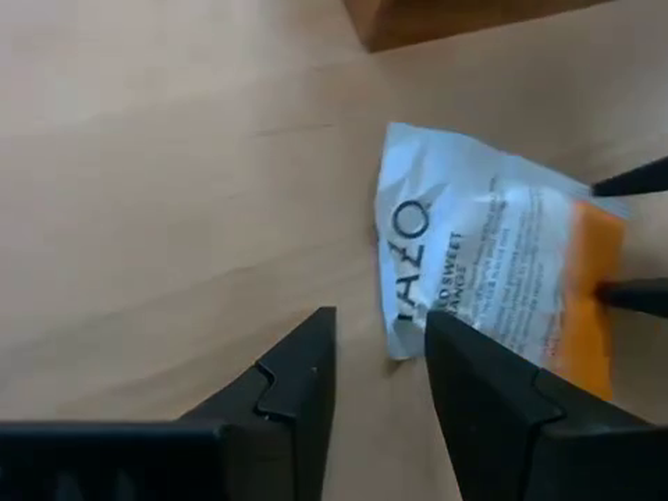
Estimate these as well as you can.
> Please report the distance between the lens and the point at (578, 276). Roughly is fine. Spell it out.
Twelve centimetres.
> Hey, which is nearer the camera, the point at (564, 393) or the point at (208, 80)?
The point at (564, 393).
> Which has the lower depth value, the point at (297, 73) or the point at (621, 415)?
The point at (621, 415).
